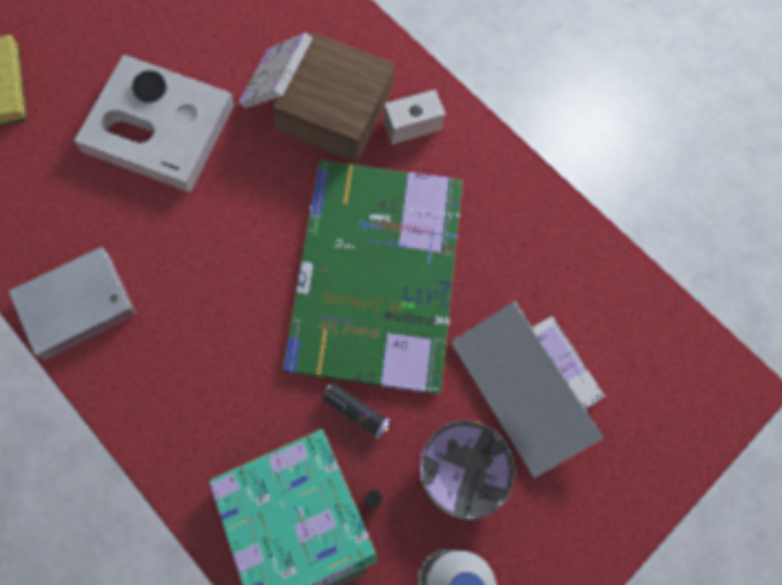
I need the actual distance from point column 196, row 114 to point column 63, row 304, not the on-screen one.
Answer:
25.7 cm.
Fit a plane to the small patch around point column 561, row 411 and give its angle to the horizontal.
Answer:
25°.
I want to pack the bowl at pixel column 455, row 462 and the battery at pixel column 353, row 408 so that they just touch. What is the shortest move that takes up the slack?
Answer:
4.5 cm.
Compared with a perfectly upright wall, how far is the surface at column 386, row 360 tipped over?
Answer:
90°.
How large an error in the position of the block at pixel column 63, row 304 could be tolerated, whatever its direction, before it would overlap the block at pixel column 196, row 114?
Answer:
10.1 cm.
